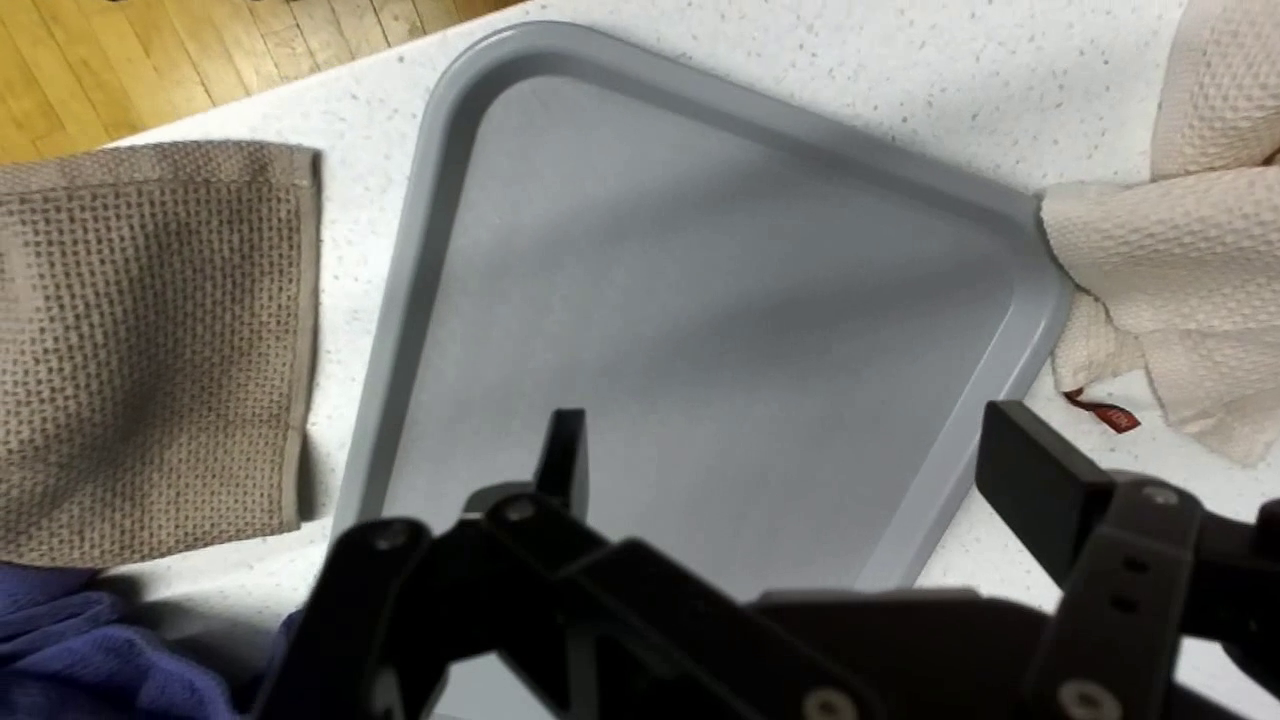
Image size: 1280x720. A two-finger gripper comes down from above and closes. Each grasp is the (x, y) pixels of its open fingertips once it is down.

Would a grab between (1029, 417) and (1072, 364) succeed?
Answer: No

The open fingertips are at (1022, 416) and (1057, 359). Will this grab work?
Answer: No

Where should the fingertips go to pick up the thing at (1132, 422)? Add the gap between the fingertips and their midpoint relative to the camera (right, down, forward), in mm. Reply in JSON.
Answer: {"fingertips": [[1085, 436], [1121, 381]], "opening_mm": 34, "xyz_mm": [234, 30, 375]}

